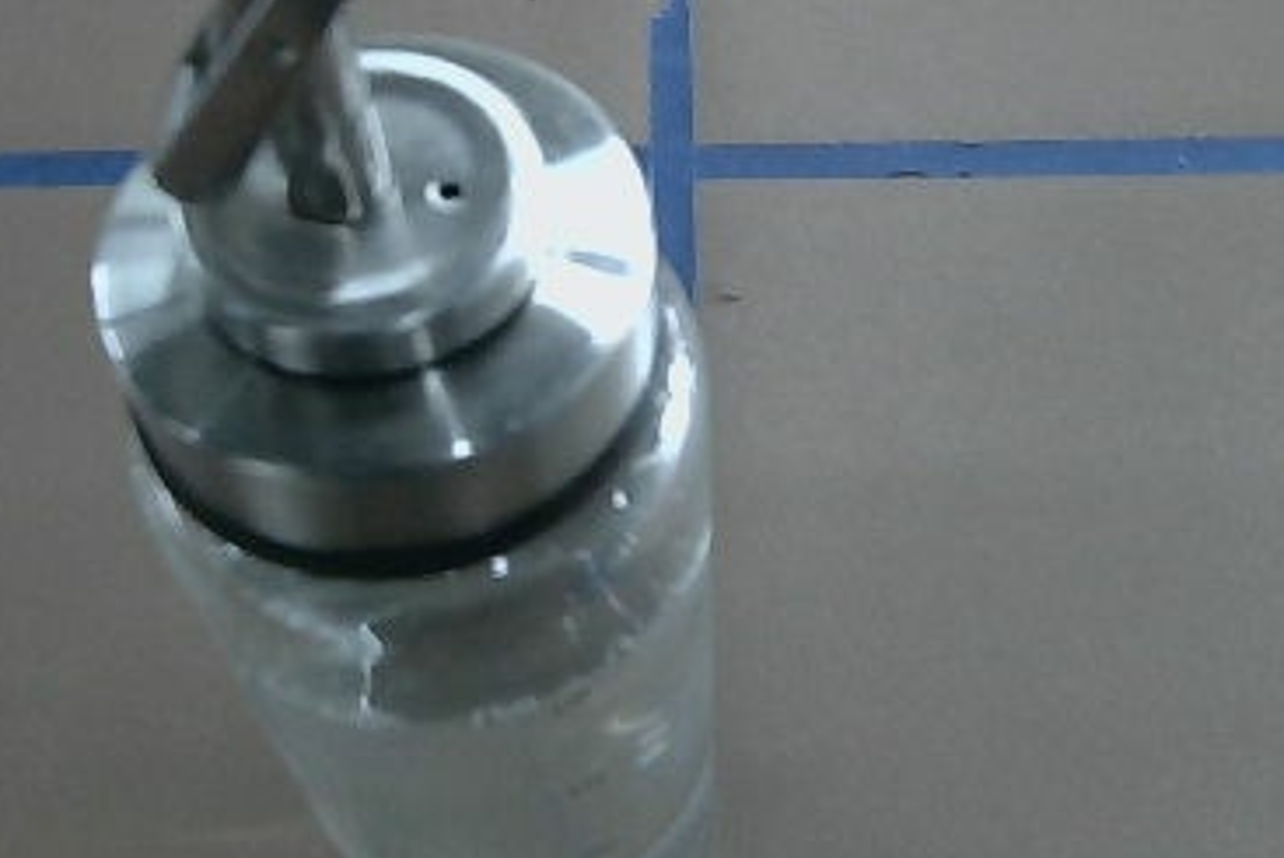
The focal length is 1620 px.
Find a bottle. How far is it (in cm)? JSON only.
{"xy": [397, 327], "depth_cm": 13.5}
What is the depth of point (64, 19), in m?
0.396
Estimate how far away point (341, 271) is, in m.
0.135
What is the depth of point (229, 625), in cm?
15.8
